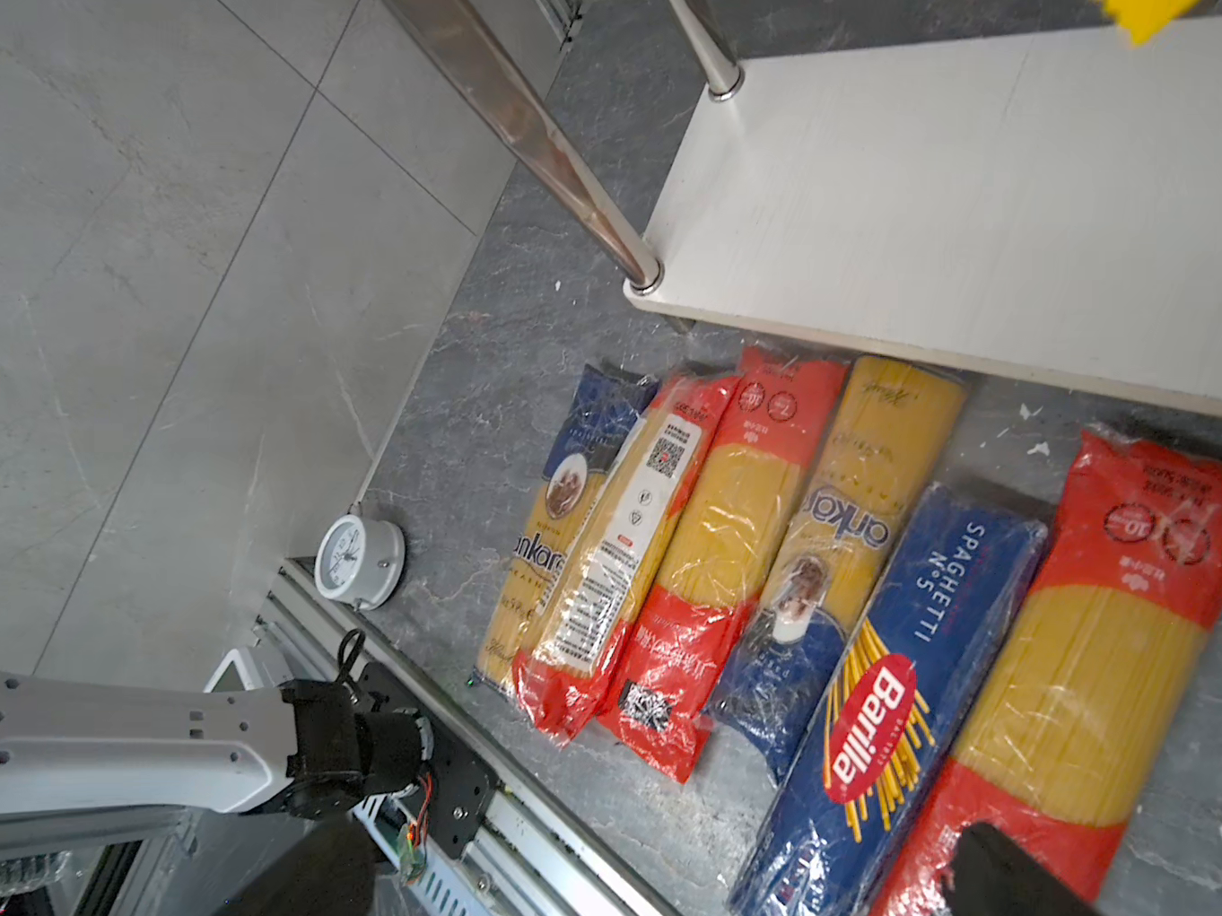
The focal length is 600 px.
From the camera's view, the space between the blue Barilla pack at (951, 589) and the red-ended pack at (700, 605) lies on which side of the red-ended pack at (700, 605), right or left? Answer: Right.
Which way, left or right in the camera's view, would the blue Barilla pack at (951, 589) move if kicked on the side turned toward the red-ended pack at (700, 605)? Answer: Right.
